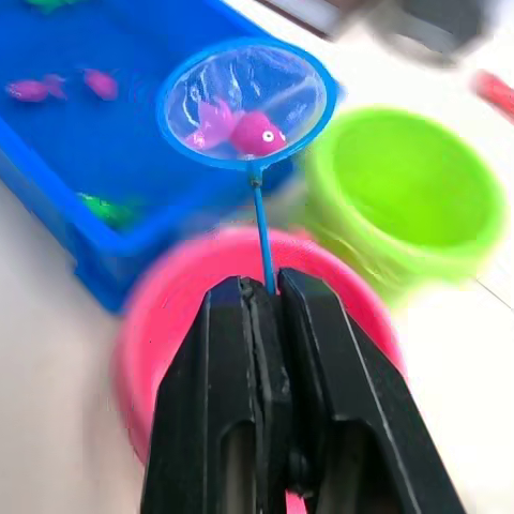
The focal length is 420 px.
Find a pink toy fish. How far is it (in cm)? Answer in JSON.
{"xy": [24, 90], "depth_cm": 29.4}
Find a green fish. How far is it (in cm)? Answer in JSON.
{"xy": [116, 216], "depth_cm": 26.1}
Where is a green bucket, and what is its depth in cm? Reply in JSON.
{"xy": [406, 203], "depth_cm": 28.4}
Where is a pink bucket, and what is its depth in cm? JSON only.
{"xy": [164, 304], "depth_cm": 18.4}
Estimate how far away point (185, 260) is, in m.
0.181
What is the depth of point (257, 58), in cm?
18.9
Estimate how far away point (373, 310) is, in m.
0.190
